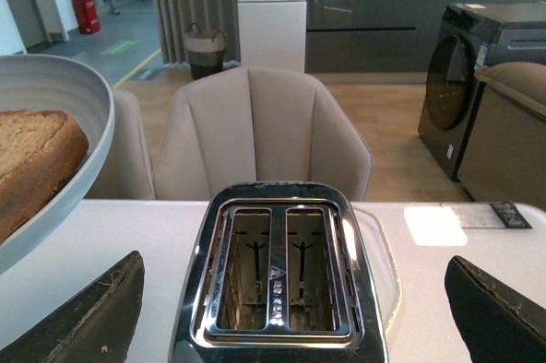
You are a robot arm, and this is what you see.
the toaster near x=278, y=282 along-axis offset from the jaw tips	5.6 in
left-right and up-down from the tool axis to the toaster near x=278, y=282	0.1 in to the right, 5.9 in down
